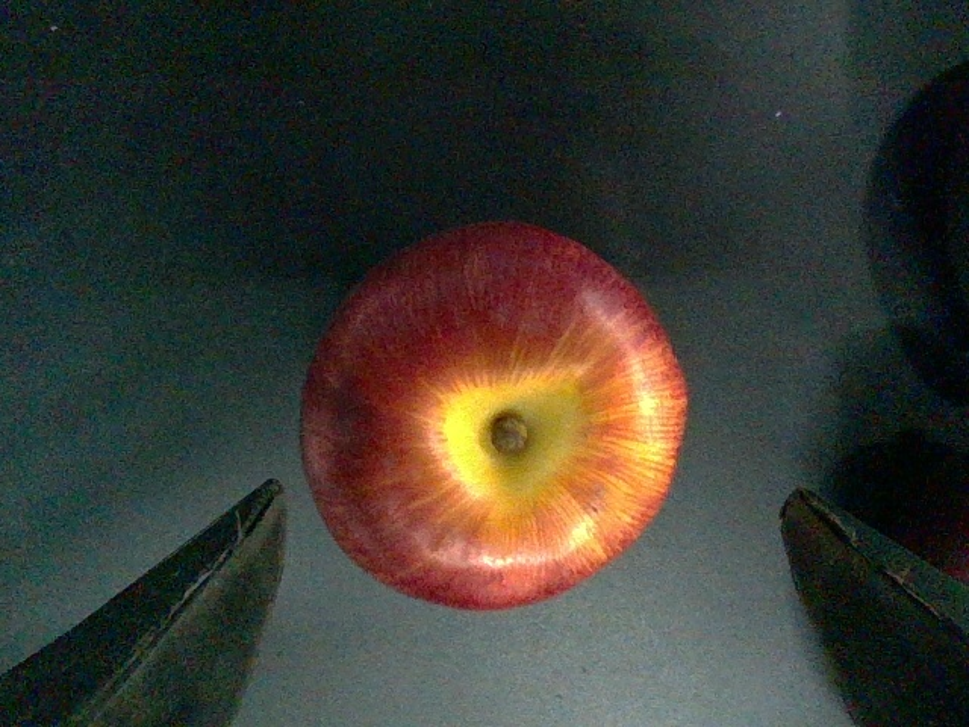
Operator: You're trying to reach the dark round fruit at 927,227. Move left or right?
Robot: Right for the dark round fruit at 927,227.
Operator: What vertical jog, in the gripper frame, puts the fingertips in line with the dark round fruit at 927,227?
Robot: Go 2.2 cm up.
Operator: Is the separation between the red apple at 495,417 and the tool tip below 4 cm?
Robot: yep
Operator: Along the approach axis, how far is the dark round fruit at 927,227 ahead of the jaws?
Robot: Something like 8.4 cm.
